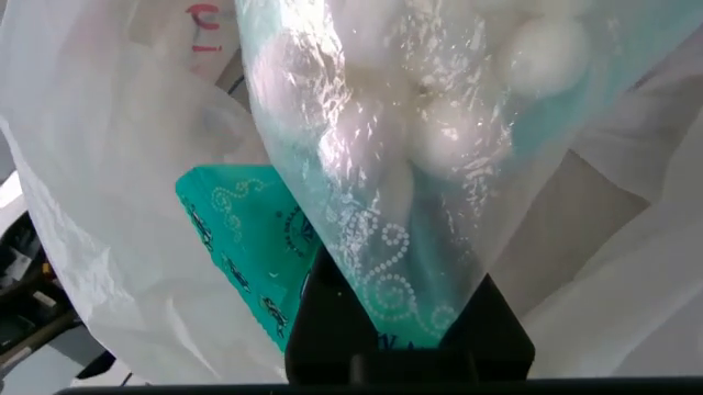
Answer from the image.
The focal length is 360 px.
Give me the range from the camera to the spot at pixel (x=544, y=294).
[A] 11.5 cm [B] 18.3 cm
B
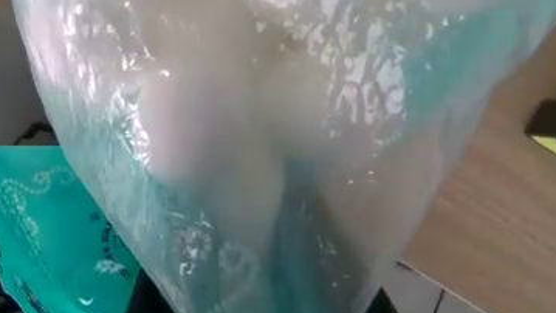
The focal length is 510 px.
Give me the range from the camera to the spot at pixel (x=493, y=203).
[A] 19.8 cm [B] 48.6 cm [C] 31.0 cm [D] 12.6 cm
B
